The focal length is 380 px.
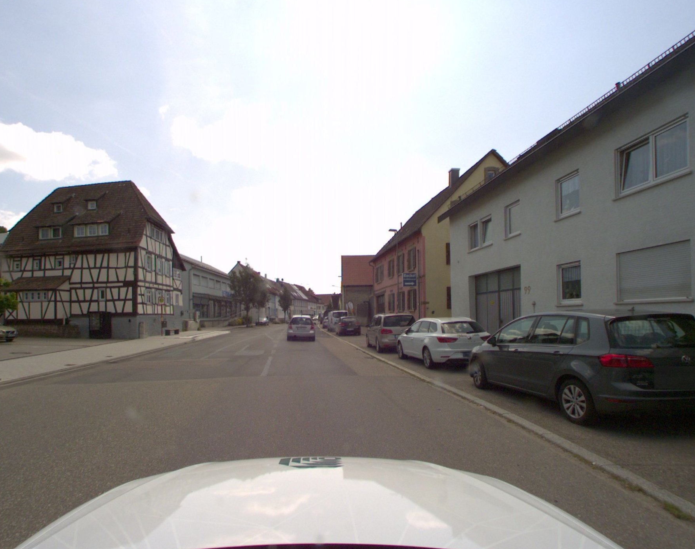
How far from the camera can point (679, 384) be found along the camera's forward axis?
16.3ft

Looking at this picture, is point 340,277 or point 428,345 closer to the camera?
point 428,345

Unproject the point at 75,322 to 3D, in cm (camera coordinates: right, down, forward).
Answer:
(-1986, 337, 2544)

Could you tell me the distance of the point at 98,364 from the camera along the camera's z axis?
1247 cm

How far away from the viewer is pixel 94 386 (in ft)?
25.5

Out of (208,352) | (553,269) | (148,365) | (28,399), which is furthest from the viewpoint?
(208,352)

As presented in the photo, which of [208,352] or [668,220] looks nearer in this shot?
[668,220]

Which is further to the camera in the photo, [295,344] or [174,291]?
[174,291]

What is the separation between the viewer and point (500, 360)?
7.25 m

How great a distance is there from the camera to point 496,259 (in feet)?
59.1

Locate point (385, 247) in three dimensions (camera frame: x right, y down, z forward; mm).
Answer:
(3488, -2549, 39447)

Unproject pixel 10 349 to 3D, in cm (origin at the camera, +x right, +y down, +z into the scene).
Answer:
(-1538, 330, 1542)

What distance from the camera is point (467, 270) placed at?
20777 millimetres

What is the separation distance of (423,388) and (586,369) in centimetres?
330

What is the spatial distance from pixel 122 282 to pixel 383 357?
2109 cm

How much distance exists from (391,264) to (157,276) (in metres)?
20.6

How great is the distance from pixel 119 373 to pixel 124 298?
18.1 metres

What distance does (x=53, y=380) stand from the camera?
8729 mm

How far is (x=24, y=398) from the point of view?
6.58m

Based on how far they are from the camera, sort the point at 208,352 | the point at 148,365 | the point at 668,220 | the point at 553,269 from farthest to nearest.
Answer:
the point at 208,352
the point at 553,269
the point at 148,365
the point at 668,220

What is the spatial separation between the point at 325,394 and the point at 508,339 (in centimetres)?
359

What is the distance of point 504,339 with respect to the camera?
7.56 m

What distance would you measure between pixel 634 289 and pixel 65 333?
30806 mm
